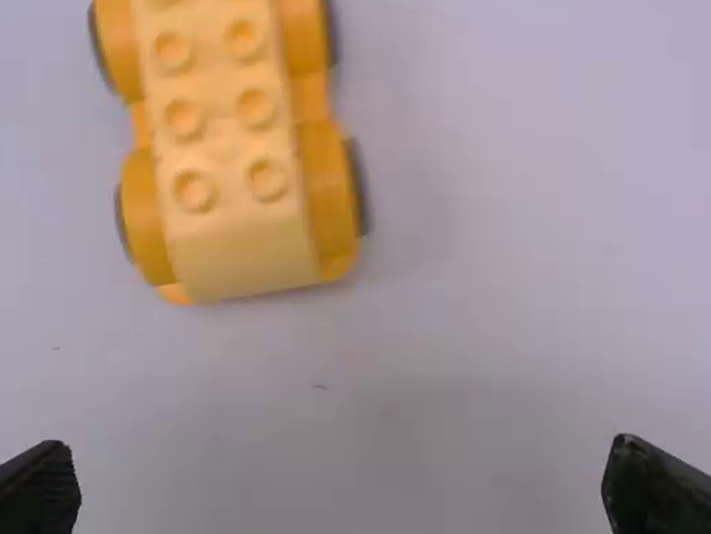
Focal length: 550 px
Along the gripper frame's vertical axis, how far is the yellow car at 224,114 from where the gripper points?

You'd move 0.050 meters up.

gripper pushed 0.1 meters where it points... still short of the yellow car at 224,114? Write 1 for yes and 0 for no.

0

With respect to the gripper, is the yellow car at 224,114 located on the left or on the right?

Should be left.

